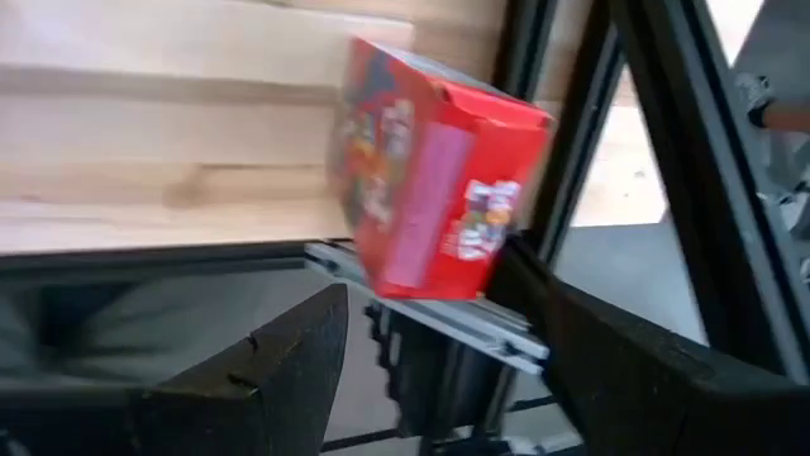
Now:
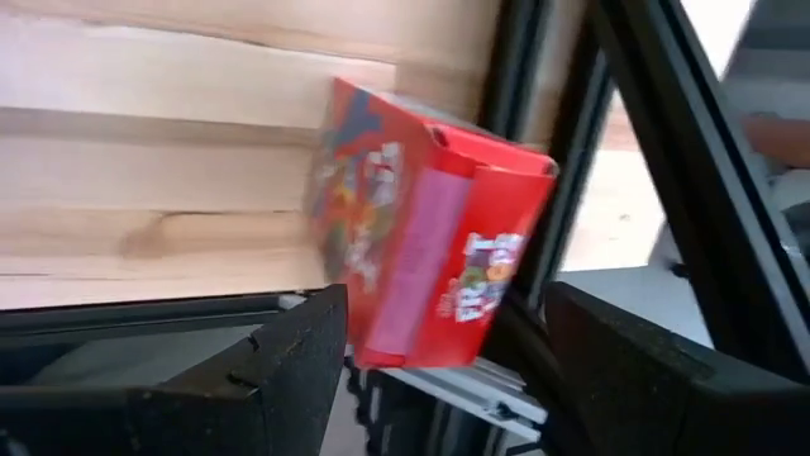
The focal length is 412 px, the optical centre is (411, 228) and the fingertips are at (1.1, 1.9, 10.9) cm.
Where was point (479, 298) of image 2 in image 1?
[480, 238]
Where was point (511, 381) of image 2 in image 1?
[516, 322]
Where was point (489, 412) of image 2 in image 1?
[494, 348]
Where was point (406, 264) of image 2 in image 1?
[415, 209]
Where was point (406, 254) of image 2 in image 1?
[415, 201]
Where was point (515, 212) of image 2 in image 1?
[513, 162]
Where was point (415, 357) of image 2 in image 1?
[424, 290]
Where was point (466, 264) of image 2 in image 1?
[467, 207]
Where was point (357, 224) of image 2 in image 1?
[374, 175]
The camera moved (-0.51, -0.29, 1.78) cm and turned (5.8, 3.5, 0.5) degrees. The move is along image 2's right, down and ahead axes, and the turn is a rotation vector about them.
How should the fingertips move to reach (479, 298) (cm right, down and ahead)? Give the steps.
Same point in image 1: (480, 238)
Lens distortion: small
Corrected for the turn = (480, 238) rotated by (-5.8, -3.5, -0.5) degrees = (455, 279)
Shift in x = 455 - 479 = -24 px
Pixels from centre = 455 - 411 = 44 px
Depth = (focal length * move right - pixels from centre * move ahead) / shift = (412 * (-0.51) - 44 * 1.78) / (-24) = (-210.12 - 78.32) / (-24) = -288.44 / (-24) = 12.0 cm
Right of the camera = (x - centre x) * depth / focal length = (479 - 411) * 12.0 / 412 = 2.0 cm
Down from the camera = (y - centre y) * depth / focal length = (298 - 228) * 12.0 / 412 = 2.0 cm
Offset = (right, down, depth) - fingertips = (2.0, 2.0, 12.0) - (1.1, 1.9, 10.9) = (0.9, 0.1, 1.1) cm
Between the fingers? maybe
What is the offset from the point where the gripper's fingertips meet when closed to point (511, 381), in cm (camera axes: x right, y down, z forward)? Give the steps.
Same point in image 1: (516, 322)
Lens distortion: small, but the point shifts too little to triangulate reliably
Depth ~ 20.8 cm
Right of the camera = (x - centre x) * depth / focal length = (511 - 411) * 20.8 / 412 = 5.0 cm
Down from the camera = (y - centre y) * depth / focal length = (381 - 228) * 20.8 / 412 = 7.7 cm
Offset = (right, down, depth) - fingertips = (5.0, 7.7, 20.8) - (1.1, 1.9, 10.9) = (3.9, 5.8, 9.9) cm
Between the fingers? no
